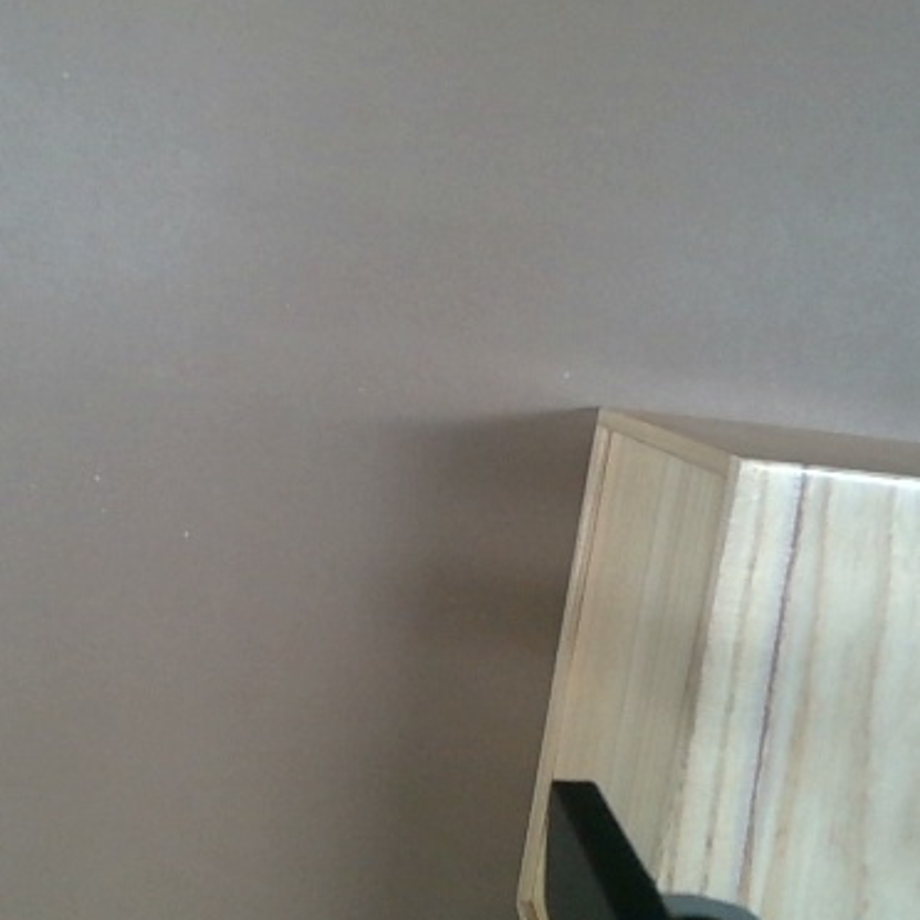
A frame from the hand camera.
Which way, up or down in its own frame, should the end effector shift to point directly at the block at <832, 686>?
Down
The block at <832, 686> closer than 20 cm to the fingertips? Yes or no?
No
